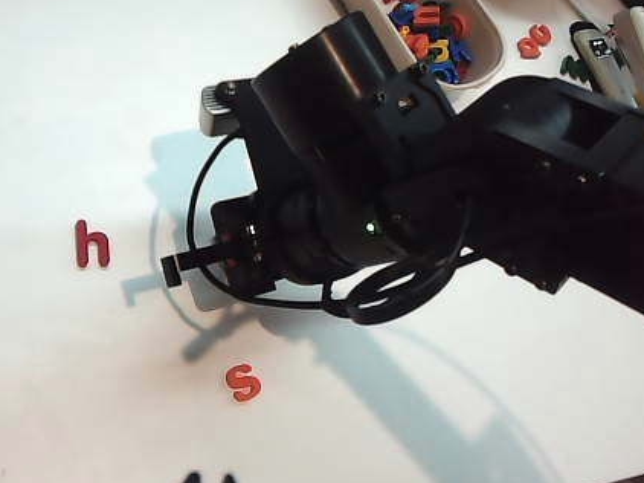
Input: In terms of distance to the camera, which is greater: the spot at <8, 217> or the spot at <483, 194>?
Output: the spot at <8, 217>
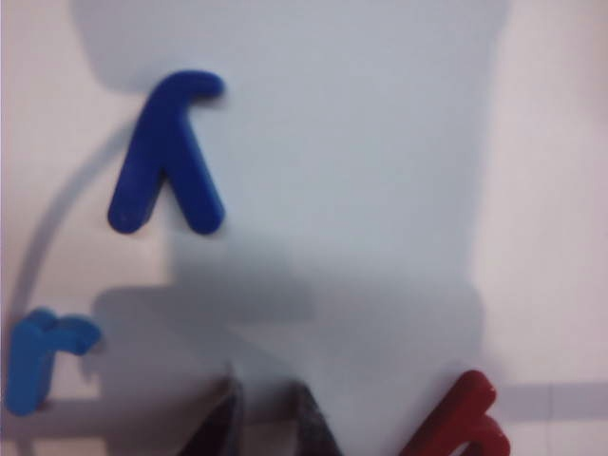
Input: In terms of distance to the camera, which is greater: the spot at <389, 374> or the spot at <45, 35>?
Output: the spot at <389, 374>
